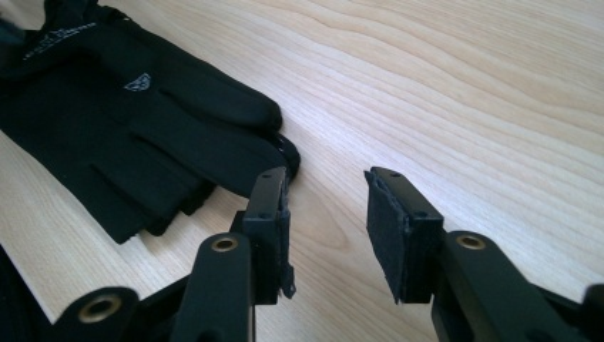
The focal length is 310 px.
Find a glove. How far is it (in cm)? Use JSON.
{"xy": [143, 127], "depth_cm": 17.4}
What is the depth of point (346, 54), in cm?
19.5
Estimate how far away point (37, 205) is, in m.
0.18
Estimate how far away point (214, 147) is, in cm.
16.1
